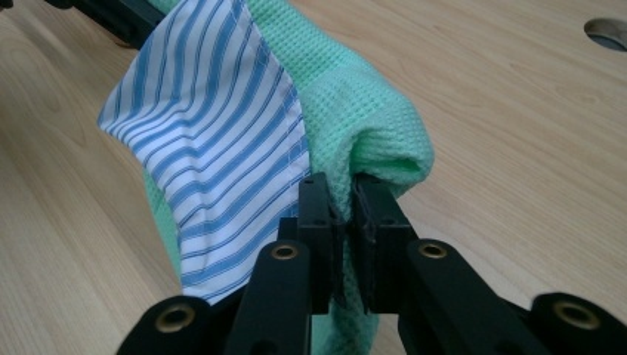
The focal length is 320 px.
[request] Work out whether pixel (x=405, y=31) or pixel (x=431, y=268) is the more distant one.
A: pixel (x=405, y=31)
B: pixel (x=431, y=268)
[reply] A
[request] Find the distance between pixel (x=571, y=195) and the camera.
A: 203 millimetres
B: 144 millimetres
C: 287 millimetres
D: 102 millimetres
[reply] A
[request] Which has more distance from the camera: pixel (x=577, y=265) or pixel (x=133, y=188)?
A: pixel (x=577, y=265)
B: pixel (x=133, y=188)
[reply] B
